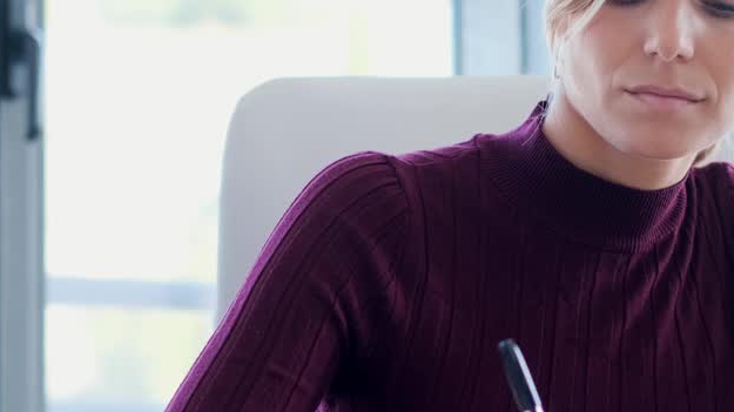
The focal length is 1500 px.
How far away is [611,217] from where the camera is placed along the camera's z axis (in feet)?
4.44

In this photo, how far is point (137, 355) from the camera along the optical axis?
2.73 metres

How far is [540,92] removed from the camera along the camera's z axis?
1.49 metres

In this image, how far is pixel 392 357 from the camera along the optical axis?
1.29 m

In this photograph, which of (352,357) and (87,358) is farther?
(87,358)

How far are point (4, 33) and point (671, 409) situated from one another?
5.62 feet

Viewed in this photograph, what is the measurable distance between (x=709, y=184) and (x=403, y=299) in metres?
0.35

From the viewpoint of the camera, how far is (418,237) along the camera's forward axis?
1.32 meters

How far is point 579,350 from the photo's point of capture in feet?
4.33

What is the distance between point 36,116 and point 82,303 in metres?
0.34

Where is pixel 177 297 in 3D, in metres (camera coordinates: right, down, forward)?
(-0.35, 0.17, 2.76)

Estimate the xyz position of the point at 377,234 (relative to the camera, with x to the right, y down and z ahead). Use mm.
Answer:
(9, 24, 1293)

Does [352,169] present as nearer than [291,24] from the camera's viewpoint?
Yes

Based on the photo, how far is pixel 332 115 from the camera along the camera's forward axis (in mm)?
1432

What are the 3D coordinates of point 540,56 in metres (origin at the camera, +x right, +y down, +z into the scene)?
(0.33, -0.28, 2.88)

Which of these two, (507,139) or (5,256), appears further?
(5,256)

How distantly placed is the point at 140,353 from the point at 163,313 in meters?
0.08

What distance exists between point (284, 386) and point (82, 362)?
159 cm

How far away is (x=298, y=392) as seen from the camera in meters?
1.20

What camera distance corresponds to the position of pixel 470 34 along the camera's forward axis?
2870 mm

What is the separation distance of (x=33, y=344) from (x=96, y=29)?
0.58 metres
